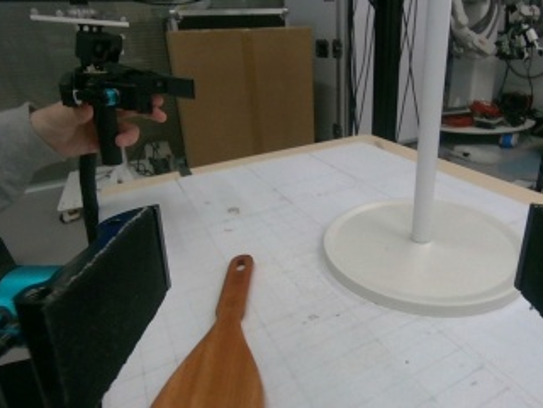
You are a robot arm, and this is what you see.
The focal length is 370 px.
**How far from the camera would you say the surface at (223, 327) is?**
The distance from the camera to the surface at (223, 327) is 11.8 inches.

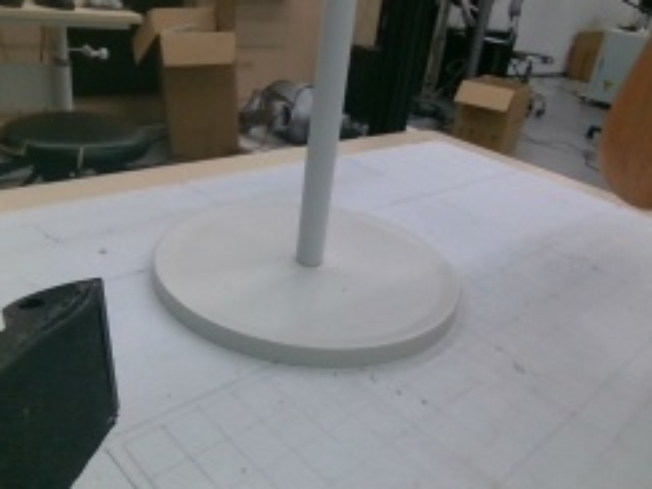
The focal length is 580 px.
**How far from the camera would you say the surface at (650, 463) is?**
The distance from the camera to the surface at (650, 463) is 11.1 inches.

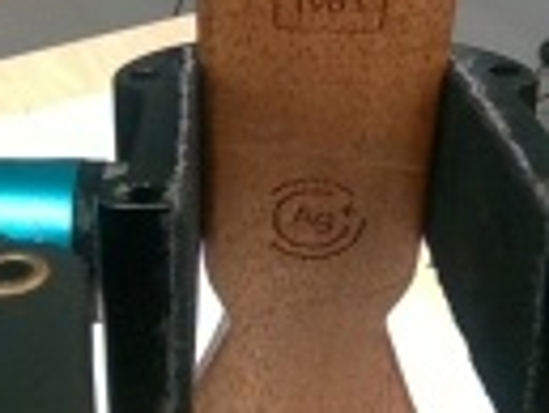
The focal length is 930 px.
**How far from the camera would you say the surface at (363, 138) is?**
The distance from the camera to the surface at (363, 138) is 3.7 inches.

